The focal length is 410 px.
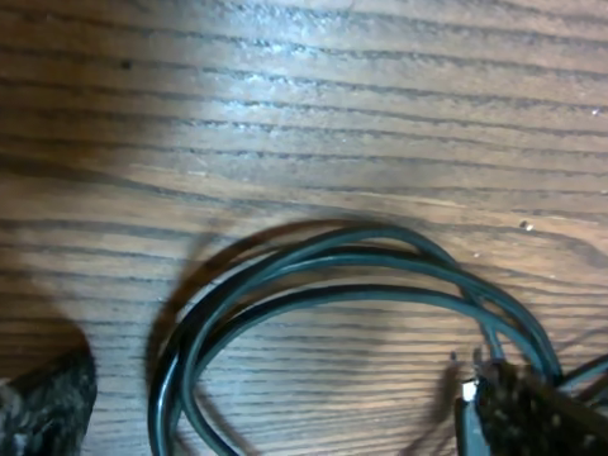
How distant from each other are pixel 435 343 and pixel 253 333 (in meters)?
0.06

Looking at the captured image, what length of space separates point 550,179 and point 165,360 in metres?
0.12

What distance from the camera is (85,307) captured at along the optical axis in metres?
0.09

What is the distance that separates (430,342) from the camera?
5.24 inches

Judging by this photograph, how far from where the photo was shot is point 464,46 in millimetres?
96

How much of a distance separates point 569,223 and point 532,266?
0.02m

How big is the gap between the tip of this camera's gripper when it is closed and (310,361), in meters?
0.03

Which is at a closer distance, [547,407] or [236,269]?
[547,407]

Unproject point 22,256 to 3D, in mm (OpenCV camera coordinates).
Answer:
(-57, 6, 81)

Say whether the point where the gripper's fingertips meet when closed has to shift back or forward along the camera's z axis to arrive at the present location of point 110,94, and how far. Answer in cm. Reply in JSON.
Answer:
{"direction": "back", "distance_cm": 2.0}

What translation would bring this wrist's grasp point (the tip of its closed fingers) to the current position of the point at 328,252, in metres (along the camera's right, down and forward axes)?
(0.011, -0.028, 0.008)

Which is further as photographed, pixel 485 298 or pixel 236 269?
pixel 485 298

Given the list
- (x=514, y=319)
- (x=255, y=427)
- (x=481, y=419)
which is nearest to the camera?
(x=481, y=419)

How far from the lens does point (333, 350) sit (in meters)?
0.12

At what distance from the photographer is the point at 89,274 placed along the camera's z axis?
8.7 centimetres

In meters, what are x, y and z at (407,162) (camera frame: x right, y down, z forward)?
(0.025, -0.016, 0.103)

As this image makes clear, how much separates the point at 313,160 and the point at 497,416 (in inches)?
2.69

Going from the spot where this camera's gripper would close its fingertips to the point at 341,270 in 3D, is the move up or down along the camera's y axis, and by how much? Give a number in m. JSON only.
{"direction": "up", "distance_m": 0.023}

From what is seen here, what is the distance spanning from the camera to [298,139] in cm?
9.1

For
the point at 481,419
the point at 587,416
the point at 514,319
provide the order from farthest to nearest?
the point at 514,319
the point at 481,419
the point at 587,416

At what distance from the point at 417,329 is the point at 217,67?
9.5 centimetres

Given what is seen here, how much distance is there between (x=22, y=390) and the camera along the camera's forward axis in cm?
7.1

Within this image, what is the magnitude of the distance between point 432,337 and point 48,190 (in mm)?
114

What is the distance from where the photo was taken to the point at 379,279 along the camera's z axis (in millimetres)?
115

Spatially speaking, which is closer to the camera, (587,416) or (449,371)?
(587,416)

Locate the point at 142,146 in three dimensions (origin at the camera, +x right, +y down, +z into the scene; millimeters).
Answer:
(-32, -16, 81)

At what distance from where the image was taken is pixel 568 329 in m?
0.16
